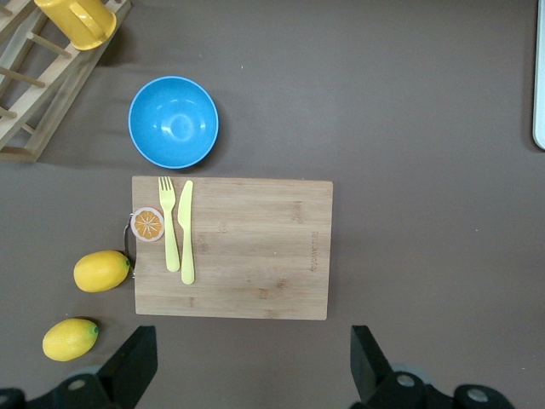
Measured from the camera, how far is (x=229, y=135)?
0.542m

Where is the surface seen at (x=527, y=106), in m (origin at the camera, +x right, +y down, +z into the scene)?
(0.412, -0.167, 0.534)

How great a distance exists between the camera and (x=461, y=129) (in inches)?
21.21

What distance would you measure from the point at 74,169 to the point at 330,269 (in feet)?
1.524

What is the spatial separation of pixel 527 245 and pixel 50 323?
84.2 centimetres

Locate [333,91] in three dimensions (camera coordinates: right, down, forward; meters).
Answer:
(0.094, -0.189, 0.533)

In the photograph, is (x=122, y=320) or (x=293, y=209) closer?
(x=293, y=209)

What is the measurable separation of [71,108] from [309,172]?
0.406 metres

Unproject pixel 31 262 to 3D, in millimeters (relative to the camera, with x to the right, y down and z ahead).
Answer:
(-424, 95, 568)

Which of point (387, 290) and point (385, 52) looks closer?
point (385, 52)

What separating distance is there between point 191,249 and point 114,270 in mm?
123

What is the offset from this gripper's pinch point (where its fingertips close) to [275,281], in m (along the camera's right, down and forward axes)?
(0.011, 0.061, 0.392)

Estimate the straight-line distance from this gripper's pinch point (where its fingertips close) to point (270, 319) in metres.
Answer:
0.433

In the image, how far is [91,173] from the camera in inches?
21.64

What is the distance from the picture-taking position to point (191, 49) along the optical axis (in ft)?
1.728

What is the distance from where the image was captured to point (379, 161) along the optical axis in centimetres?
54.5

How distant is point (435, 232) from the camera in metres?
0.558

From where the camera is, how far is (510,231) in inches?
21.92

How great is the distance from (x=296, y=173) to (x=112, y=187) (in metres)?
0.309

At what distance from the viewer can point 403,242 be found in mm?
560

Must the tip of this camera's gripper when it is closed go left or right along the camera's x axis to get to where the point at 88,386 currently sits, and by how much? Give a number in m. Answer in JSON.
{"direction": "left", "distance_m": 0.048}

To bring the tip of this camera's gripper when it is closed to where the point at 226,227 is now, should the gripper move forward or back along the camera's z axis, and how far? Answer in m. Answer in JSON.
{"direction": "forward", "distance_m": 0.381}

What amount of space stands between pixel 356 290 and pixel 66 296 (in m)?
0.506

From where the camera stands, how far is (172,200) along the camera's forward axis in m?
0.535
